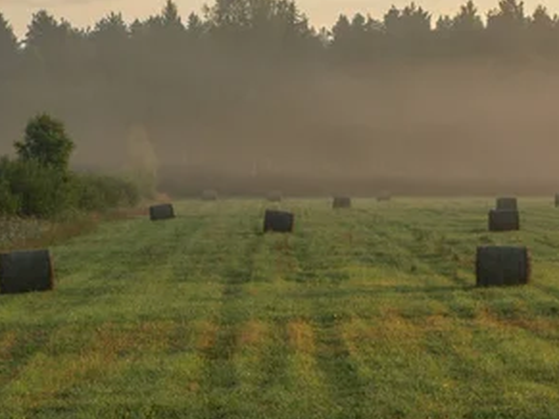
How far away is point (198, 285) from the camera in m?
30.1

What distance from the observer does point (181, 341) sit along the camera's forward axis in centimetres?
2074

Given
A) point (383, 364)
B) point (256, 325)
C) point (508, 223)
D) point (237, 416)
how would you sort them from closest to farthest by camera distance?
point (237, 416) < point (383, 364) < point (256, 325) < point (508, 223)

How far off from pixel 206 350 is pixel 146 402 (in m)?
4.70

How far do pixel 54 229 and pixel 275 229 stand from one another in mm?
9728

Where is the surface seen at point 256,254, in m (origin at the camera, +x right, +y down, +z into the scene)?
(-0.80, 1.58, 38.25)

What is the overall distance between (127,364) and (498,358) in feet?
20.2

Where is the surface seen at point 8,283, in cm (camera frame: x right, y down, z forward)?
(-708, 195, 2914)

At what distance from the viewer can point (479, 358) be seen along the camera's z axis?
1783 cm

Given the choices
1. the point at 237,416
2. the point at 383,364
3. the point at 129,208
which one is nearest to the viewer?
the point at 237,416

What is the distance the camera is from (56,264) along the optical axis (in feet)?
120

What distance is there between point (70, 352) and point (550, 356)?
8450 millimetres

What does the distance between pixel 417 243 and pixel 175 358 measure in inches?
931

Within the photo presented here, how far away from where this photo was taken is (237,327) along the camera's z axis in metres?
22.1

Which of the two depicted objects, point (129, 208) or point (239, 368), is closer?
point (239, 368)

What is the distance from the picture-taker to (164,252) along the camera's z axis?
40214 mm

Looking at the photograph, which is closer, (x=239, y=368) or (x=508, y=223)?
(x=239, y=368)

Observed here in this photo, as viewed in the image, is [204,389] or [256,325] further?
[256,325]

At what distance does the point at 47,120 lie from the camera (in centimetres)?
6027

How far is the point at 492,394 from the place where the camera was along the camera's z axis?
14929 millimetres

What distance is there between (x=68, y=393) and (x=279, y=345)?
4922 mm

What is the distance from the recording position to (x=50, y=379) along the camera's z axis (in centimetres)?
1717

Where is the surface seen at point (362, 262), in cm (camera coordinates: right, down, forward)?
(264, 169, 3477)
